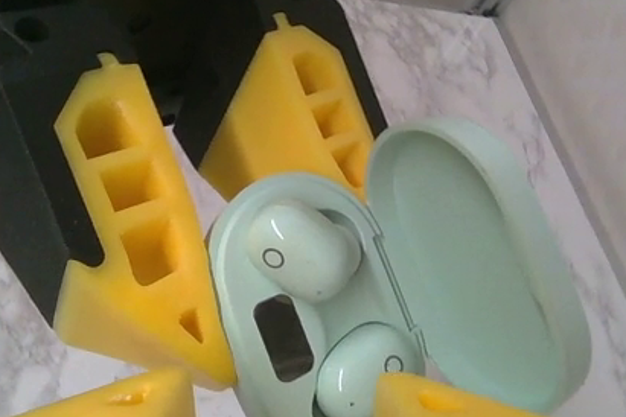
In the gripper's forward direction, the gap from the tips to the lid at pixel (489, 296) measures 3 cm.
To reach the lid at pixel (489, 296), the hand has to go right.
